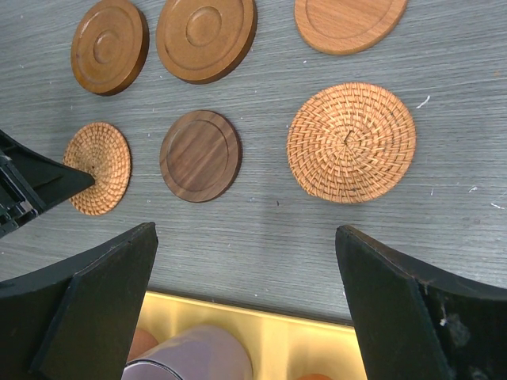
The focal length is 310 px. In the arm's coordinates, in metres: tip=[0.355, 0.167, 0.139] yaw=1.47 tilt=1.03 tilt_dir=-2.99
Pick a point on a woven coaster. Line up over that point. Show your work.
Woven coaster: at (351, 140)
Going straight down, the gripper lands at: (303, 228)
Offset right in the picture ≈ 0.042 m
Offset up in the picture ≈ 0.070 m
Picture right, in the arm's axes = (cos(yaw), sin(yaw)) = (cos(1.47), sin(1.47)) = (0.101, 0.995)
Picture up, in the arm's axes = (-sin(yaw), cos(yaw)) = (-0.995, 0.101)
Move = offset right × picture right + offset up × picture up = 0.042 × (0.101, 0.995) + 0.070 × (-0.995, 0.101) = (-0.065, 0.049) m
Target = tip + move = (0.355, 0.167) + (-0.065, 0.049) = (0.290, 0.216) m
Length of the move = √((-0.065)² + 0.049²) = 0.081 m
Lined up already (within 0.02 m)? 0.081 ≥ 0.02, so no
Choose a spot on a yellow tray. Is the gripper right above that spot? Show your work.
Yellow tray: at (287, 347)
Going straight down, the gripper lands at: (303, 228)
Offset right in the picture ≈ -0.016 m
Offset up in the picture ≈ -0.100 m
Picture right, in the arm's axes = (cos(yaw), sin(yaw)) = (cos(1.47), sin(1.47)) = (0.101, 0.995)
Picture up, in the arm's axes = (-sin(yaw), cos(yaw)) = (-0.995, 0.101)
Move = offset right × picture right + offset up × picture up = -0.016 × (0.101, 0.995) + (-0.100) × (-0.995, 0.101) = (0.098, -0.026) m
Target = tip + move = (0.355, 0.167) + (0.098, -0.026) = (0.453, 0.141) m
Length of the move = √(0.098² + (-0.026)²) = 0.101 m
Lined up (within 0.02 m)? 0.101 ≥ 0.02, so no
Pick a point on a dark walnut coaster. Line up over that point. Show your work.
Dark walnut coaster: at (201, 146)
Going straight down, the gripper lands at: (303, 228)
Offset right in the picture ≈ -0.096 m
Offset up in the picture ≈ 0.080 m
Picture right, in the arm's axes = (cos(yaw), sin(yaw)) = (cos(1.47), sin(1.47)) = (0.101, 0.995)
Picture up, in the arm's axes = (-sin(yaw), cos(yaw)) = (-0.995, 0.101)
Move = offset right × picture right + offset up × picture up = -0.096 × (0.101, 0.995) + 0.080 × (-0.995, 0.101) = (-0.089, -0.087) m
Target = tip + move = (0.355, 0.167) + (-0.089, -0.087) = (0.266, 0.080) m
Length of the move = √((-0.089)² + (-0.087)²) = 0.124 m
Lined up already (within 0.02 m)? 0.124 ≥ 0.02, so no
